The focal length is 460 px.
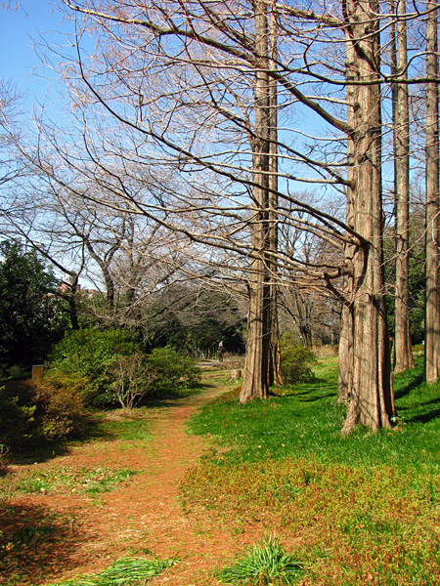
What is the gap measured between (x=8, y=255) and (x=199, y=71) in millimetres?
11202

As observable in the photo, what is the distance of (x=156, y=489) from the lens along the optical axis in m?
6.34

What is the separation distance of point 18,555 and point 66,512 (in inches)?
51.4

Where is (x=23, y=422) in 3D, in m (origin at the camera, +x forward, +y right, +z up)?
(8.01, -3.40, -2.25)

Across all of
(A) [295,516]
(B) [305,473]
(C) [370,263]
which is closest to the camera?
(A) [295,516]

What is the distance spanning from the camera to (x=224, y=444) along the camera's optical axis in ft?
27.8

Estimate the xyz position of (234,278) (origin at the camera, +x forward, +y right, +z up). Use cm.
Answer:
(1002, 31, 31)

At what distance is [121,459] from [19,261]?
30.1ft

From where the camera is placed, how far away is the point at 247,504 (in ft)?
16.9

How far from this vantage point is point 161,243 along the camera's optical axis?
8.71m

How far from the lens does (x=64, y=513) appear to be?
5.36m

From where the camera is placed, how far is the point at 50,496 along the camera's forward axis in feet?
19.7

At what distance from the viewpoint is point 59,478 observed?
679cm

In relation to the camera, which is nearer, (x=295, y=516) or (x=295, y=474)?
(x=295, y=516)

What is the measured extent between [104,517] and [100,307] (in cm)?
1343

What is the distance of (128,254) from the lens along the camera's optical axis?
15500 millimetres

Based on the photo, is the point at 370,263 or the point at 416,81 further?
the point at 370,263

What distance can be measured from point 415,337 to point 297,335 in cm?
1482

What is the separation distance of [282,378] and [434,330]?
6.21 metres

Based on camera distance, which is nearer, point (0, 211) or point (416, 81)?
point (416, 81)

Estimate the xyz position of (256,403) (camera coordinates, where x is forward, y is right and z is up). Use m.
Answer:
(12.46, 0.99, -3.00)

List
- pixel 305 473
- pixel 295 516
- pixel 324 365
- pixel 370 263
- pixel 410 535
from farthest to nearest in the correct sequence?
pixel 324 365
pixel 370 263
pixel 305 473
pixel 295 516
pixel 410 535

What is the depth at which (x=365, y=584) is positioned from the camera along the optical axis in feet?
10.3
